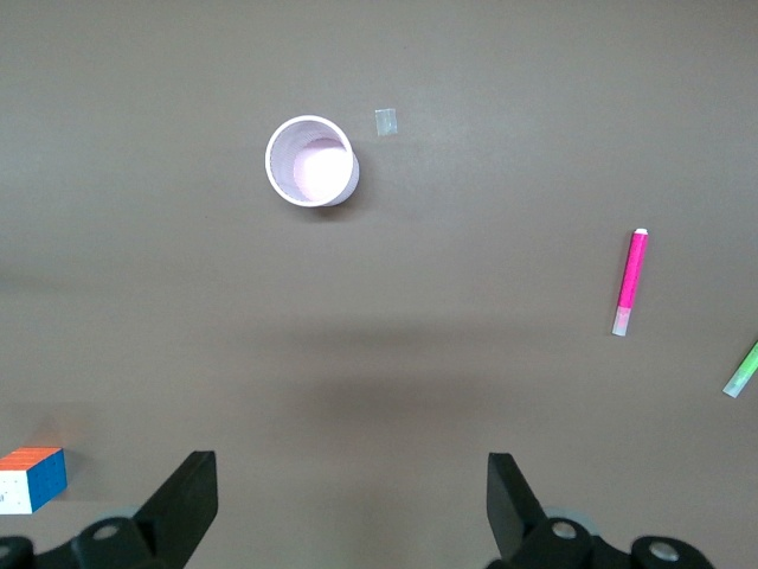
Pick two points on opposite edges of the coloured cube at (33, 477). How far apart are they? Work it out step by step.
True size ≈ 8.3 cm
Edge pixels: (33, 447), (33, 512)
Size in pixels = 512 − 447 = 65 px
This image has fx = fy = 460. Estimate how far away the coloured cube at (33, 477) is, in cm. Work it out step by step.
Depth = focal length × true size / size in pixels = 460 × 8.3 / 65 = 58.7 cm
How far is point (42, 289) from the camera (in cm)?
59.6
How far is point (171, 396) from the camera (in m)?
0.61
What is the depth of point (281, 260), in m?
0.57
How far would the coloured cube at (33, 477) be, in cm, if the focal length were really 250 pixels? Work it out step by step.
Depth = focal length × true size / size in pixels = 250 × 8.3 / 65 = 31.9 cm
